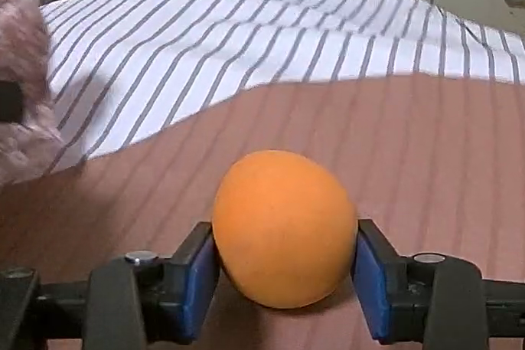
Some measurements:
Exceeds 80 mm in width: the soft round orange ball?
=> no
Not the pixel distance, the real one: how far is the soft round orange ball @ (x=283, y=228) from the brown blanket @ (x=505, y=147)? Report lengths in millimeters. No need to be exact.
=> 134 mm
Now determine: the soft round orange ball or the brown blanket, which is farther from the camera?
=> the brown blanket
